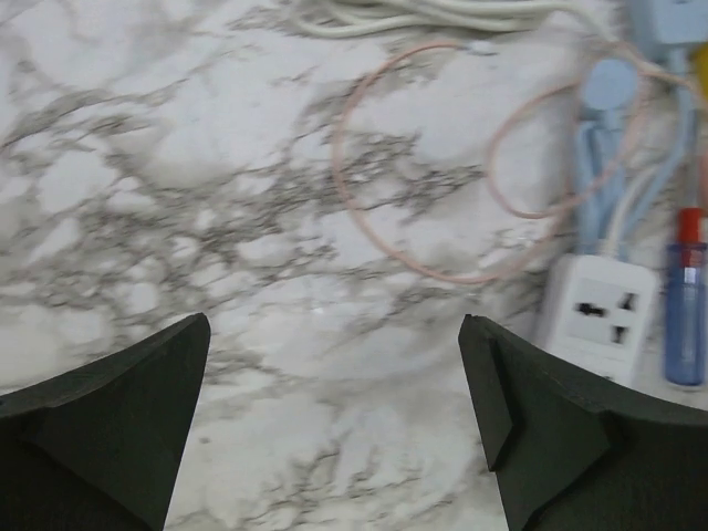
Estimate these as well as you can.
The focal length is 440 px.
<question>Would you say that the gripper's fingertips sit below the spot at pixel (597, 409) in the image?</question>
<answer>no</answer>
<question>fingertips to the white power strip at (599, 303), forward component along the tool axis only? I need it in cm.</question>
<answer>6.2cm</answer>
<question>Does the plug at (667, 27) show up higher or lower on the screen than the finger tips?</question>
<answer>higher</answer>
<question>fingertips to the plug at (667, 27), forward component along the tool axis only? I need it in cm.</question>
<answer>23.9cm</answer>
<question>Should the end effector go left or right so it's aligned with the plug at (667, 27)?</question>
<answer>right</answer>
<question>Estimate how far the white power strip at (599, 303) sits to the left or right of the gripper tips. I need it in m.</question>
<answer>right by 0.145m</answer>
